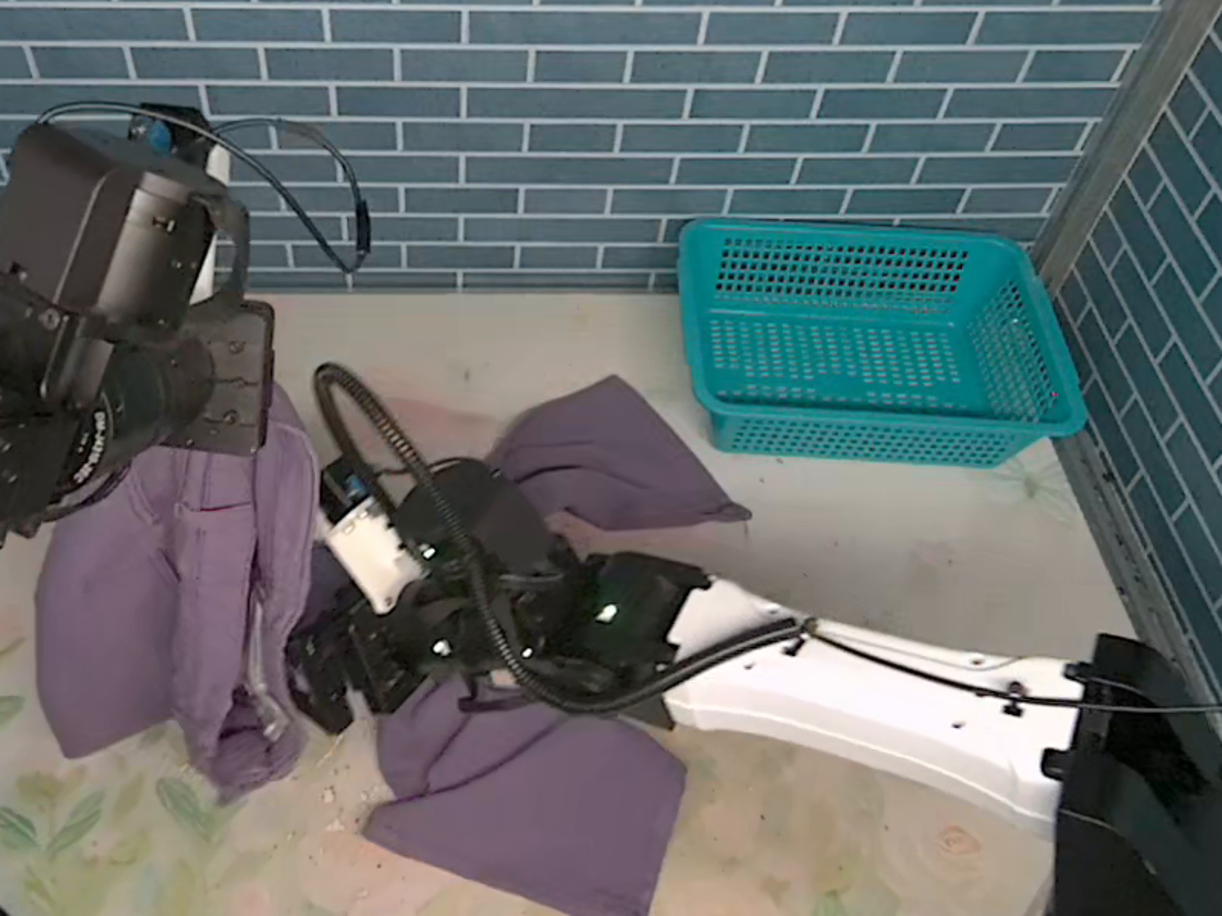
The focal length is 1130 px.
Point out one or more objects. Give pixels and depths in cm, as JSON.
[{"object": "teal plastic basket", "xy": [805, 343], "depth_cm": 118.9}]
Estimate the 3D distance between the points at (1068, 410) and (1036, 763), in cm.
65.6
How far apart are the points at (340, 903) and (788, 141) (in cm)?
80.5
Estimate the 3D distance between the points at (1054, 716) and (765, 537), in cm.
57.4
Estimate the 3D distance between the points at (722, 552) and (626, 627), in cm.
47.8
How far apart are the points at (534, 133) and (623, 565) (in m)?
0.618
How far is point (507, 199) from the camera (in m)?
1.176
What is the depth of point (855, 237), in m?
1.169
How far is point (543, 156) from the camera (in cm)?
112.9
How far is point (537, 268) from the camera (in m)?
1.238
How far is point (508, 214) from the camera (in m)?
1.189
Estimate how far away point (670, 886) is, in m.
0.844
